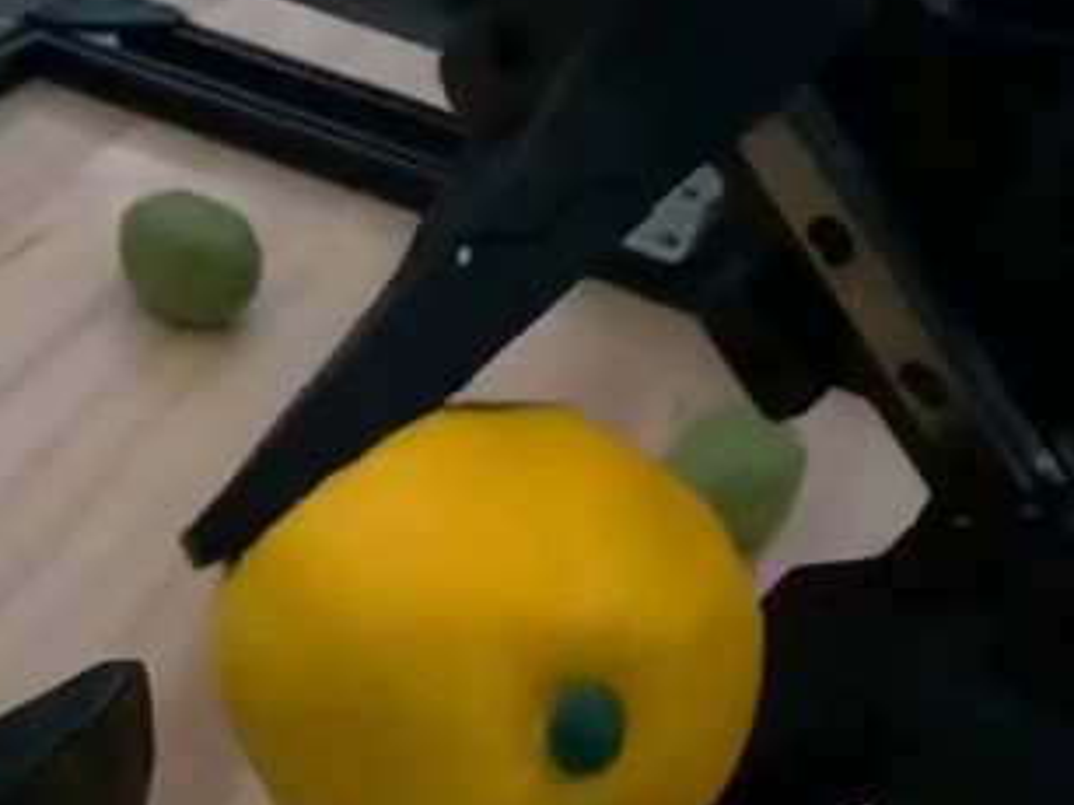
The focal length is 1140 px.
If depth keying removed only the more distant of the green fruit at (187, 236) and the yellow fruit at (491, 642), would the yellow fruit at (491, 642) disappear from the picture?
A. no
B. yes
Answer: A
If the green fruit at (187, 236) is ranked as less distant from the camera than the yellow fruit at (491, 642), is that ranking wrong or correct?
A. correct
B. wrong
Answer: B
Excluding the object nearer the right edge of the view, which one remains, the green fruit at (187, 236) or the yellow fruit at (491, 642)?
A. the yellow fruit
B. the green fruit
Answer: B
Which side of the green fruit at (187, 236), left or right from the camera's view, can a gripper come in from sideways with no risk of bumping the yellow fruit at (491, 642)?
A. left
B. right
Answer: A
